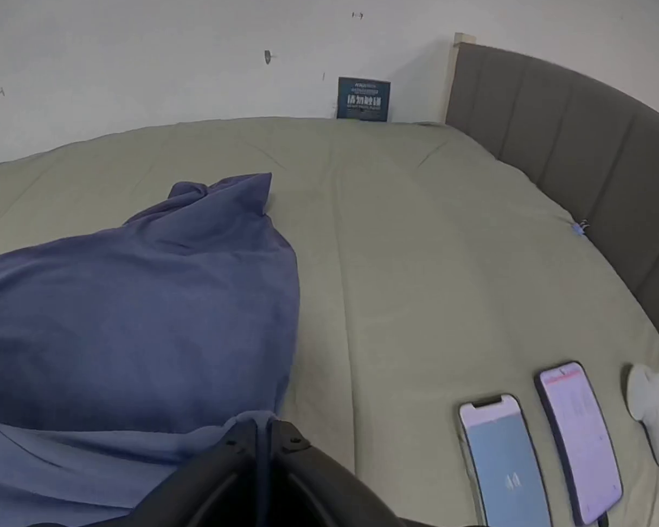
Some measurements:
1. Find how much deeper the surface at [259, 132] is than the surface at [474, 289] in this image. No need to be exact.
0.35 m
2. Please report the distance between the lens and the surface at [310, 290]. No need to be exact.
0.31 m
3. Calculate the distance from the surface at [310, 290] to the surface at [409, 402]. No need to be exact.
0.14 m
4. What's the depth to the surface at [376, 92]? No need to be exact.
0.94 m
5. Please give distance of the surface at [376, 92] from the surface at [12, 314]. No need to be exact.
1.09 m
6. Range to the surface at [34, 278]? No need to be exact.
0.24 m
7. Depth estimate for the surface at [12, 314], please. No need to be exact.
0.19 m
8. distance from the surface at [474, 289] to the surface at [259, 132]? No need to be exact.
0.59 m
